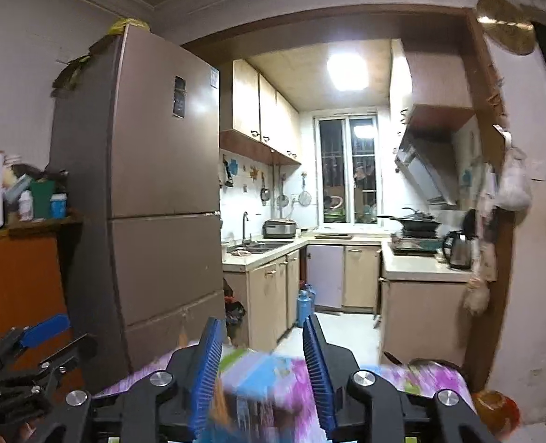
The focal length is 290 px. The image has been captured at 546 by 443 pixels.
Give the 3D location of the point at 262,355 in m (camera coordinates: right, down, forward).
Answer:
(-0.027, 0.359, 0.718)

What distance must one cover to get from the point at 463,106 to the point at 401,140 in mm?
865

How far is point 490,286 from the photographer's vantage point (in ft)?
3.389

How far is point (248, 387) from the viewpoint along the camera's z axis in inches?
21.93

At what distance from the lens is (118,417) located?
0.184 feet

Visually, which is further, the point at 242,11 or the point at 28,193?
the point at 242,11

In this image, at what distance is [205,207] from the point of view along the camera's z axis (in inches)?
45.86

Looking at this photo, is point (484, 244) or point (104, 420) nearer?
point (104, 420)

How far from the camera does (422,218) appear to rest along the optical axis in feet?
6.371

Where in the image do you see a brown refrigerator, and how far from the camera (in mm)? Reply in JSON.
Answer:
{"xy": [149, 219], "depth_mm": 890}

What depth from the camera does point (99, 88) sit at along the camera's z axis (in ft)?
2.637

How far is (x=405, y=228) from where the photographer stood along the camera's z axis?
194.5 centimetres

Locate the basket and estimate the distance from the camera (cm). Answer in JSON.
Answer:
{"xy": [248, 440], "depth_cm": 26.3}

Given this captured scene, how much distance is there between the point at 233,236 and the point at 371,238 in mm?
1424

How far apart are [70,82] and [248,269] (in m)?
1.376

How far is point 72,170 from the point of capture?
35.03 inches

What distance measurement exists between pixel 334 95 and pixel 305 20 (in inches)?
70.40

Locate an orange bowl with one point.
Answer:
(495, 405)

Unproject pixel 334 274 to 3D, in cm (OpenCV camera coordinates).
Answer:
(63.6, 54.7, 292.1)

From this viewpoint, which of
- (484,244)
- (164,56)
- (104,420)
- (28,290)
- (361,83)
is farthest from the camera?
(361,83)
